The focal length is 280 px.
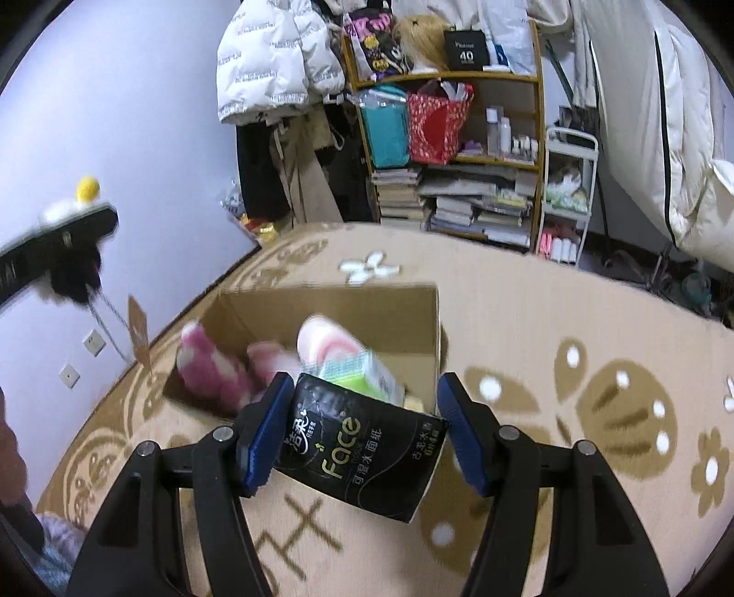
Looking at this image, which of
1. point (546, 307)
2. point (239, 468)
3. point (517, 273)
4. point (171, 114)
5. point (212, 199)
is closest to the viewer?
point (239, 468)

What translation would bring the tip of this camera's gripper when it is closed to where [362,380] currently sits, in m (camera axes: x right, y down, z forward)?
(-0.004, 0.015, 0.059)

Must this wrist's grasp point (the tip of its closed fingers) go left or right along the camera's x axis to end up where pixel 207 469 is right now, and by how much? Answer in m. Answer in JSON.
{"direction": "left", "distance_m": 0.042}

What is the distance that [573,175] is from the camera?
29.23 inches

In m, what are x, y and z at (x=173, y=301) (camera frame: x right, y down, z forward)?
(-0.881, -0.010, 1.079)

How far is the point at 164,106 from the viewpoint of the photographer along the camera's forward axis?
28.53 inches

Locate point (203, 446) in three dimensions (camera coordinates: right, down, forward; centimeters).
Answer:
(-4.7, 4.1, 6.4)

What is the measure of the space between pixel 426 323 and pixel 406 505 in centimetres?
19.9

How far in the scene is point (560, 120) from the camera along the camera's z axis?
2.300 feet

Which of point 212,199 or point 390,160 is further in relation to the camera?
point 212,199

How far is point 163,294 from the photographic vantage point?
3.350 feet

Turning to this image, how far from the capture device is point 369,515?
208 mm

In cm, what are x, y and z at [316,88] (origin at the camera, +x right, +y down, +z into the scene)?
(-17.3, -74.8, 76.3)

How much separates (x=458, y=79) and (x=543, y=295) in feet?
2.717

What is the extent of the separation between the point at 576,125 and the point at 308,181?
41.75 inches

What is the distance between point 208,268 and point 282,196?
498 millimetres

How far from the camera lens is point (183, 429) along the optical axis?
0.293 meters

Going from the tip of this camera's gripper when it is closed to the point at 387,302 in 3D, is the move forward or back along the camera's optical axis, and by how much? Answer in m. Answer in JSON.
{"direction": "forward", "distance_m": 0.134}

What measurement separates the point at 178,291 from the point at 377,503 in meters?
1.327

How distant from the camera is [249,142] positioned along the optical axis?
91.8 centimetres

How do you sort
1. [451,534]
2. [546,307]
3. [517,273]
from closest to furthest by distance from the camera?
1. [451,534]
2. [546,307]
3. [517,273]

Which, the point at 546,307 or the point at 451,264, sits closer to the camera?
the point at 546,307

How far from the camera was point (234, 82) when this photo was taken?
604 millimetres

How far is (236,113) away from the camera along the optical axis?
0.669 meters

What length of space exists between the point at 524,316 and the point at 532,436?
16.8 cm

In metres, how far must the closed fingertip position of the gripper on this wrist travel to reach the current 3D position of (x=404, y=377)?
0.181

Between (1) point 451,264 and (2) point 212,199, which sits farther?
(2) point 212,199
